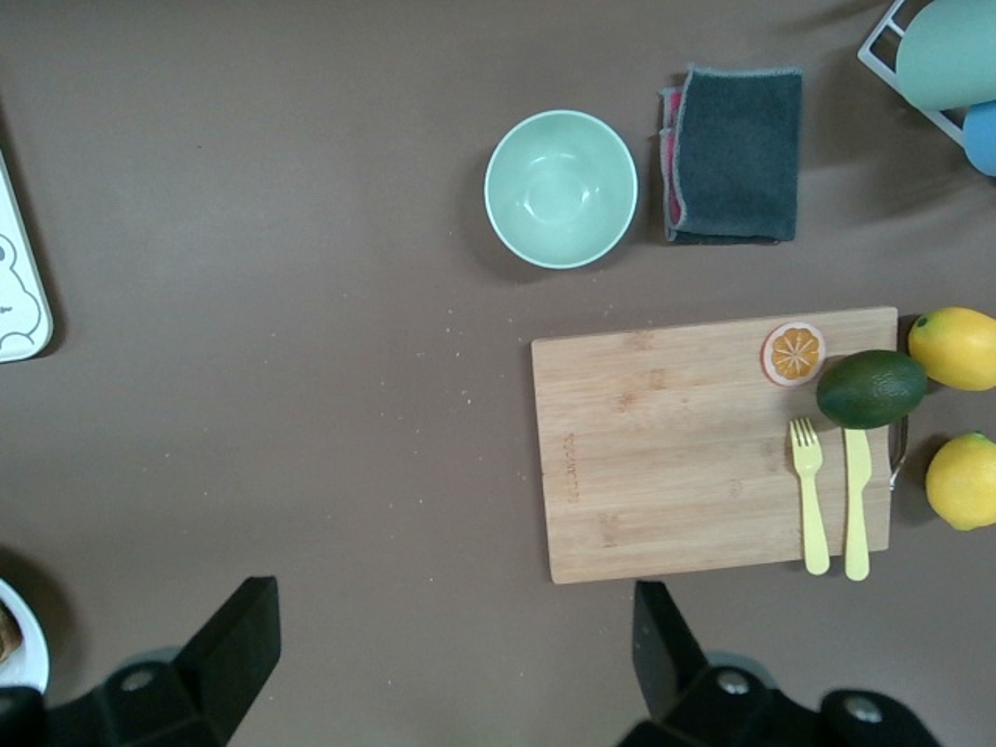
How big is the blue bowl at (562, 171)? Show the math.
Actual size ≈ 12.0 cm
Edge pixels: (561, 111), (561, 268)
Size in pixels = 268 - 111 = 157 px
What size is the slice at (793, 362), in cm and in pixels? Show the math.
Actual size ≈ 5.7 cm
Edge pixels: (793, 321), (793, 385)
Size in pixels = 385 - 321 = 64 px
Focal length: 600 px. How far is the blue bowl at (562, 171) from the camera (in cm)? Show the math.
Distance = focal length · actual size / size in pixels = 600 · 12.0 / 157 = 45.9 cm
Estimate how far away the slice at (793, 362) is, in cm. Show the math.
Distance = focal length · actual size / size in pixels = 600 · 5.7 / 64 = 53.4 cm
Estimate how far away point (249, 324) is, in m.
0.54
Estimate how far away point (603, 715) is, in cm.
62.6
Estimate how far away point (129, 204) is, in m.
0.52
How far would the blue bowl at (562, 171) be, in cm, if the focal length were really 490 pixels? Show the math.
Distance = focal length · actual size / size in pixels = 490 · 12.0 / 157 = 37.5 cm
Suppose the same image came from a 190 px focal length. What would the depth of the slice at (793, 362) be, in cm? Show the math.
Distance = focal length · actual size / size in pixels = 190 · 5.7 / 64 = 16.9 cm
